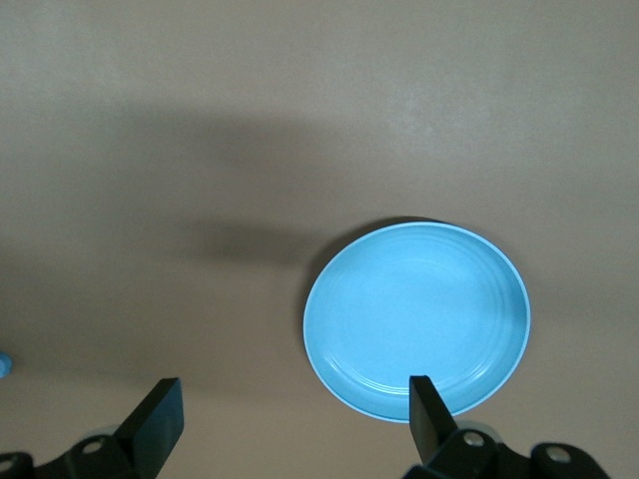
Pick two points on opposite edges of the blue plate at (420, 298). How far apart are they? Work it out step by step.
Physical size: about 19.4 cm
Opposite edges: (304, 337), (529, 303)
Apparent size = sqrt((529 - 304)^2 + (337 - 303)^2) = 228 px
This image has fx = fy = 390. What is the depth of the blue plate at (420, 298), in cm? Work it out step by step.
Distance = focal length * physical size / apparent size = 390 * 19.4 / 228 = 33.2 cm
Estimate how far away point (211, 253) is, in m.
0.35
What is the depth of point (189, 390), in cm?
39.4
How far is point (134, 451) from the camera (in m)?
0.11
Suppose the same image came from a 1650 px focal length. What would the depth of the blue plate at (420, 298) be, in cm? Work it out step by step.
Distance = focal length * physical size / apparent size = 1650 * 19.4 / 228 = 140.4 cm
